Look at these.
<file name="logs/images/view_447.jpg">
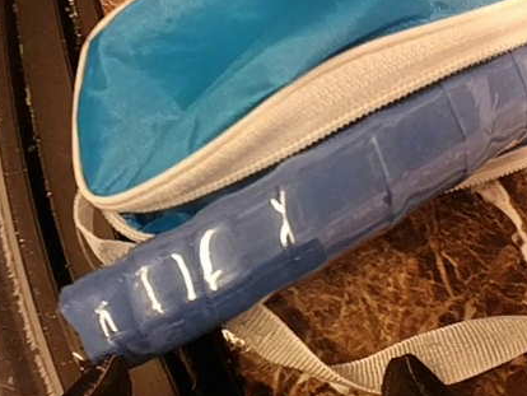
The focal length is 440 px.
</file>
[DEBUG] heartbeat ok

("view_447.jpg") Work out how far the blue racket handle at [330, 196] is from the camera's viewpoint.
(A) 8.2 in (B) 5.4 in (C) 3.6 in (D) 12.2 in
(C) 3.6 in
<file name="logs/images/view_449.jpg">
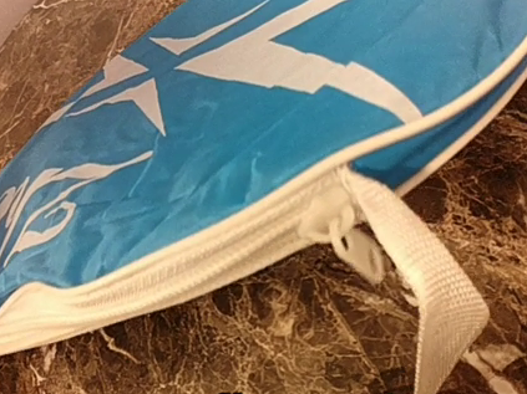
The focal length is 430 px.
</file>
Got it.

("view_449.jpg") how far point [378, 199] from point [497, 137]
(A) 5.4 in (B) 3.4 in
(B) 3.4 in
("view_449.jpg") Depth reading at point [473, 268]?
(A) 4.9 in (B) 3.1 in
(A) 4.9 in
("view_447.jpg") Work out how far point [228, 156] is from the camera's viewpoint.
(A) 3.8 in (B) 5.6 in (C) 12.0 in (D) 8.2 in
(A) 3.8 in
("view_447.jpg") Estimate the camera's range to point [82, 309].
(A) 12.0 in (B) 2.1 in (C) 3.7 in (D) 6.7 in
(C) 3.7 in
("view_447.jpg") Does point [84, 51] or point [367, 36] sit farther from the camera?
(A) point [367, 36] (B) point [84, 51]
(B) point [84, 51]
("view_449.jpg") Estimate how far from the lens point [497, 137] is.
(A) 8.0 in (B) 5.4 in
(B) 5.4 in
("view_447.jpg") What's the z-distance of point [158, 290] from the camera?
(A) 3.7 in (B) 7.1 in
(A) 3.7 in
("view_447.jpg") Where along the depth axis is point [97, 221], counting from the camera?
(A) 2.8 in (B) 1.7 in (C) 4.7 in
(C) 4.7 in
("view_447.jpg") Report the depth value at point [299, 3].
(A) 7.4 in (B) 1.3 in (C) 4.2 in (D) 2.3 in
(C) 4.2 in
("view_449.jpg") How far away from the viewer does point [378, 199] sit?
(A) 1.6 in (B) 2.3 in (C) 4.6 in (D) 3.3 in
(D) 3.3 in
